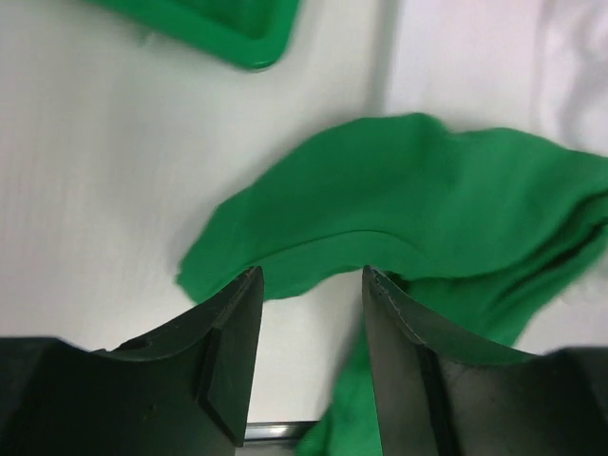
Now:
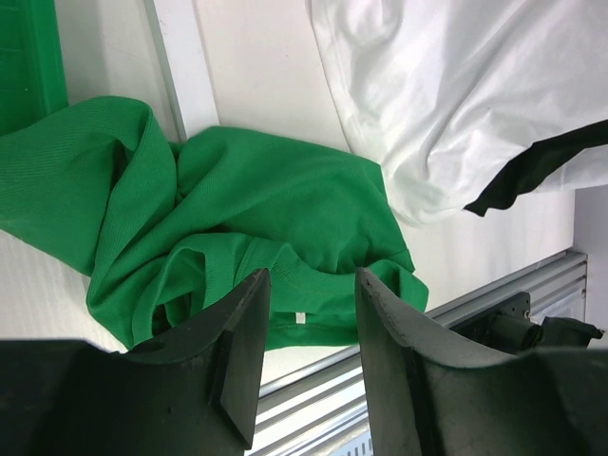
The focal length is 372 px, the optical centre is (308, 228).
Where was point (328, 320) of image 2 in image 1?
hidden
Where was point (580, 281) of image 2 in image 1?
out of view
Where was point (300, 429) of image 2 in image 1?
out of view
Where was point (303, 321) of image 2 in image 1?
hidden
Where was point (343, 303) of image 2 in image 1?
hidden
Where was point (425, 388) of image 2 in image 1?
on the gripper
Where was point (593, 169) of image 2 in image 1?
out of view
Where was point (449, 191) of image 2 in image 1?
out of view
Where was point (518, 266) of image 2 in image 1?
out of view
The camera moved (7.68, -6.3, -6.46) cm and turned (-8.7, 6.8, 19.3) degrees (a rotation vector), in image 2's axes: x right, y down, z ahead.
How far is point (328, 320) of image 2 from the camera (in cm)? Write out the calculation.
Match in image 1: hidden, so can't triangulate
Depth ≈ 38.1 cm
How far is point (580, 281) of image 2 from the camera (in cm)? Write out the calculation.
Match in image 1: out of view, so can't triangulate
Depth ≈ 71.4 cm
